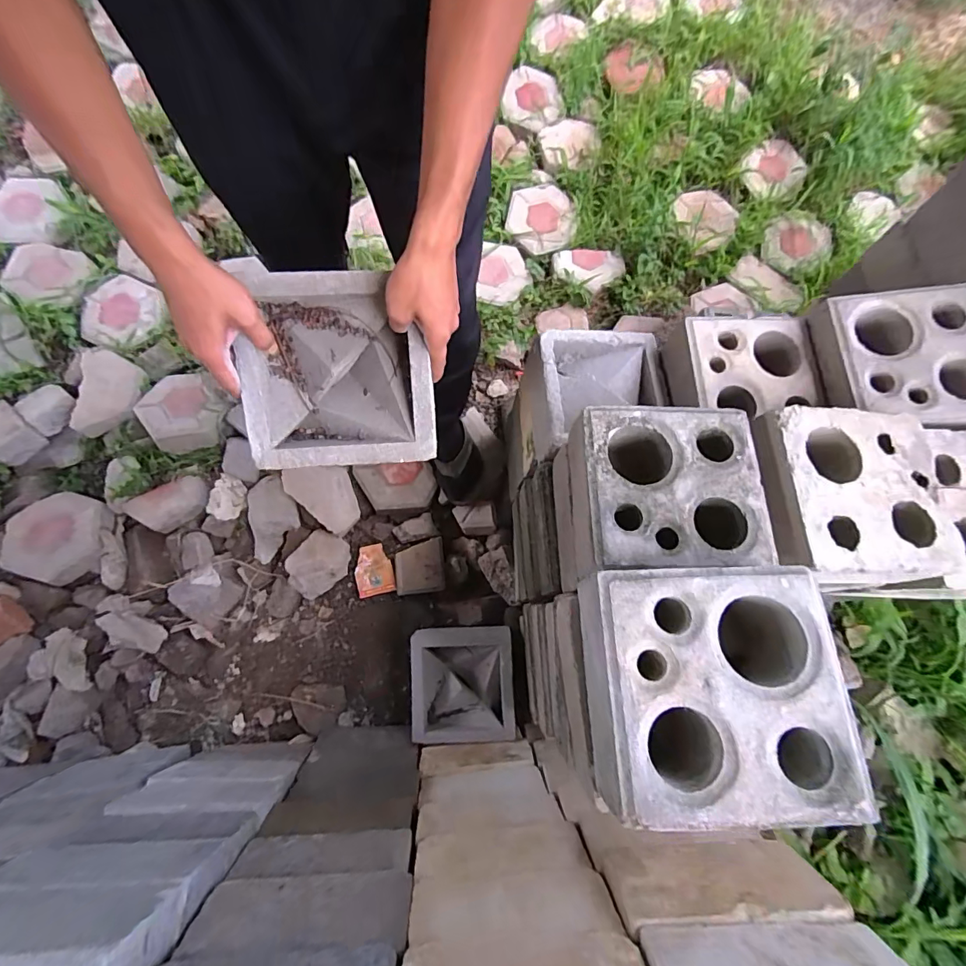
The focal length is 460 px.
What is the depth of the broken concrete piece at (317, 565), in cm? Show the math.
Opposite edges: (295, 589), (344, 539)
Real span ≈ 15.7 cm
Apparent span = √((344 - 295)² + (589 - 539)²) = 70 px
Depth = focal length × real span / apparent span = 460 × 15.7 / 70 = 103.2 cm
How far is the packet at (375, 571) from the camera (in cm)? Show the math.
Opposite edges: (367, 545), (379, 595)
Real span ≈ 11.8 cm
Apparent span = √((379 - 367)² + (595 - 545)²) = 51 px
Depth = focal length × real span / apparent span = 460 × 11.8 / 51 = 106.4 cm
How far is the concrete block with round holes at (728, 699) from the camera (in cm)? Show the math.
Opposite edges: (586, 699), (849, 699)
Real span ≈ 24.3 cm
Apparent span = 849 - 586 = 263 px
Depth = focal length × real span / apparent span = 460 × 24.3 / 263 = 42.5 cm
